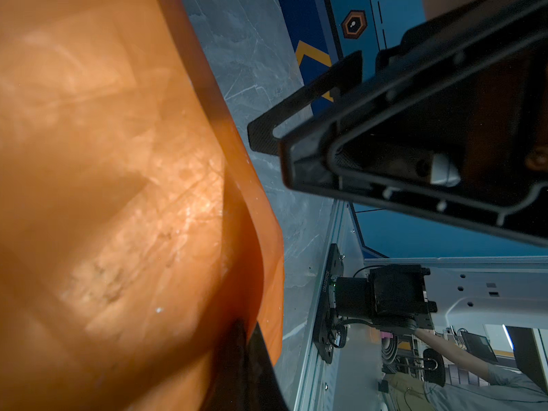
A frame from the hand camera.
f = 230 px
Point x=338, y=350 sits 450 mm from the camera.
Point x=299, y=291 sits 335 mm from the camera.
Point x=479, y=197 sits 81 mm from the camera.
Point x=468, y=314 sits 324 mm from the camera.
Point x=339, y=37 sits 487 mm from the camera.
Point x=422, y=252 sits 713 mm from the camera.
